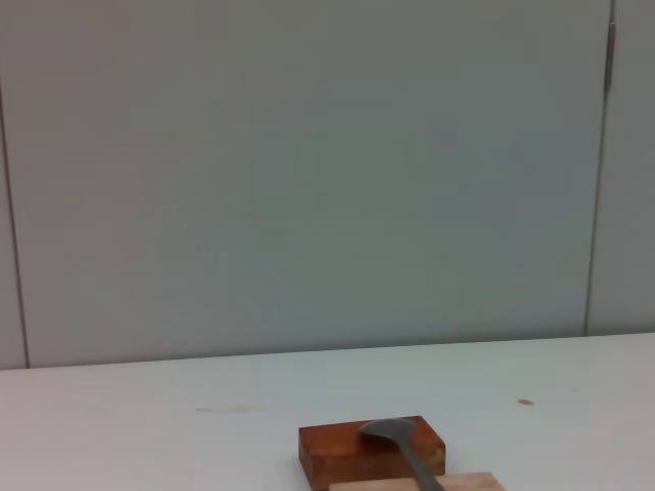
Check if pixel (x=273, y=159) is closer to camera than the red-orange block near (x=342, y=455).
No
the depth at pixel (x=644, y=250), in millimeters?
480 millimeters, roughly.
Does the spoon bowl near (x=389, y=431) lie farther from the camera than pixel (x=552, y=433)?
No
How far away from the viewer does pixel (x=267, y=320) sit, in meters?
The depth is 0.434 meters.
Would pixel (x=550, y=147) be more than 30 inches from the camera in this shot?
No
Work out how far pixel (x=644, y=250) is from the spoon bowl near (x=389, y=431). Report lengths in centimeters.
Around 30.3 centimeters.
